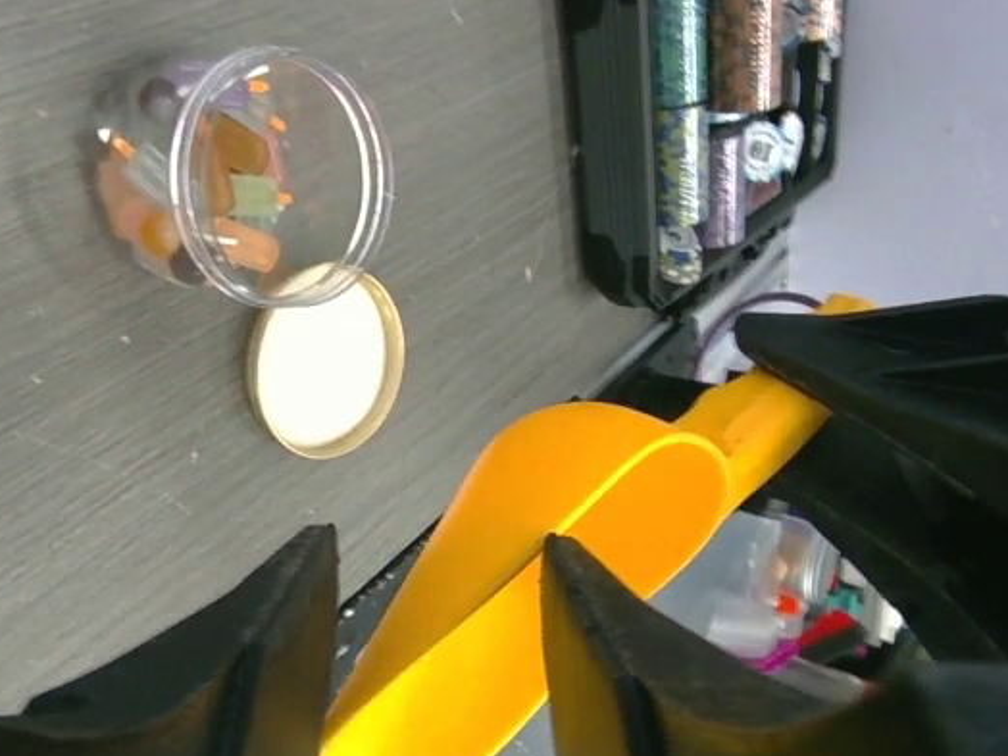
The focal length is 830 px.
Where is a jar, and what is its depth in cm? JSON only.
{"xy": [247, 154], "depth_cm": 29.2}
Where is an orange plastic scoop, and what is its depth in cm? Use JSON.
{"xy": [614, 478], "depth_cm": 16.5}
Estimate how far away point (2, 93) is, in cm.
25.3
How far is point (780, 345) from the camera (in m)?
0.225
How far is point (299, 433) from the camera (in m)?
0.369
